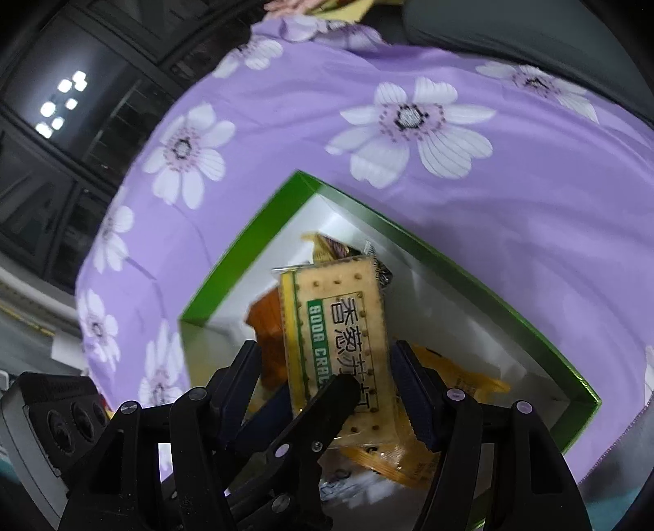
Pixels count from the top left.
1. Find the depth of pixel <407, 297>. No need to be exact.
18 cm
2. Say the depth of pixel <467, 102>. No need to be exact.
23 cm
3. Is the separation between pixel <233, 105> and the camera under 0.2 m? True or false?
false
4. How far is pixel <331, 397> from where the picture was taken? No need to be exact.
10 cm
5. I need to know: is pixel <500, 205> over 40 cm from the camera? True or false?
false
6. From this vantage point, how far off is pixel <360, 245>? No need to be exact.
23 cm
